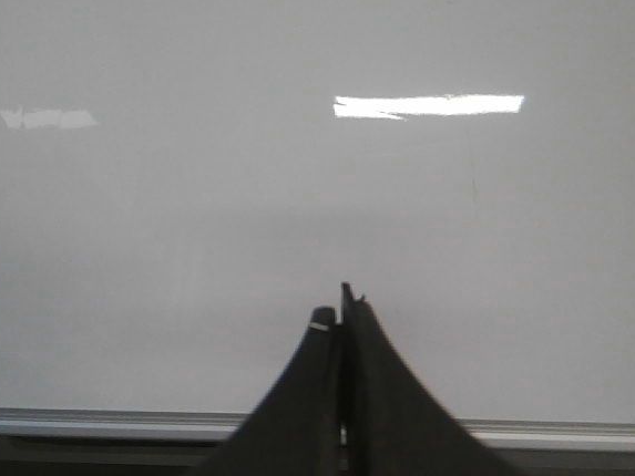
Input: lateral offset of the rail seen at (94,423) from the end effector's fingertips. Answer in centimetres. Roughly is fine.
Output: left: 17 centimetres
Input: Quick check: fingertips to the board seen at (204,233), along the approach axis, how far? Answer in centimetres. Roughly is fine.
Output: 23 centimetres
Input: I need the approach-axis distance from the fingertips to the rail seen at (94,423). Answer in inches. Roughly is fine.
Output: 8 inches
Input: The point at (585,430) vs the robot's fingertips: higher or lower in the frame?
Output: lower
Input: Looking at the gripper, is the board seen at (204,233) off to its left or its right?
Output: left
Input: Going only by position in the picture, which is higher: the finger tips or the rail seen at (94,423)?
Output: the finger tips
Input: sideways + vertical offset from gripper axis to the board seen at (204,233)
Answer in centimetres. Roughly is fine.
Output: left: 9 centimetres / down: 8 centimetres
